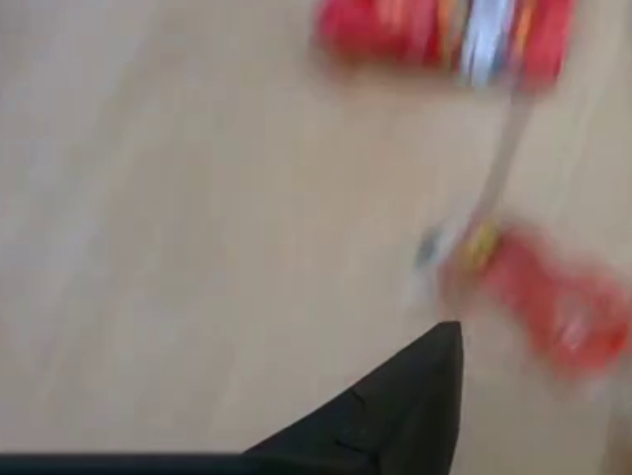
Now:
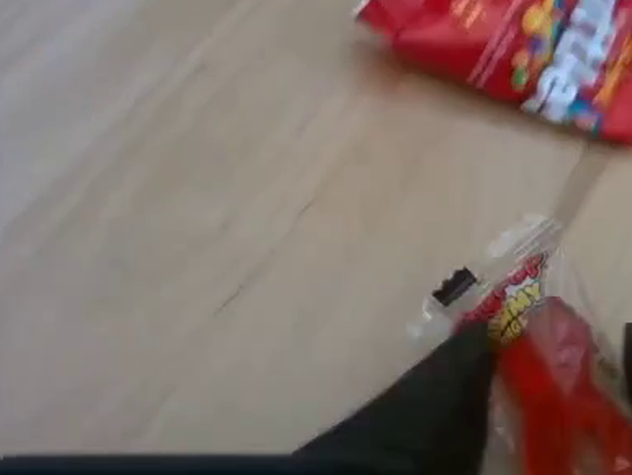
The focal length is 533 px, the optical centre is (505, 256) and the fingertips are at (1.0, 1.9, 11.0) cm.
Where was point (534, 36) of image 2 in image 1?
[448, 20]
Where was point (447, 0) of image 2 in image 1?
[375, 3]
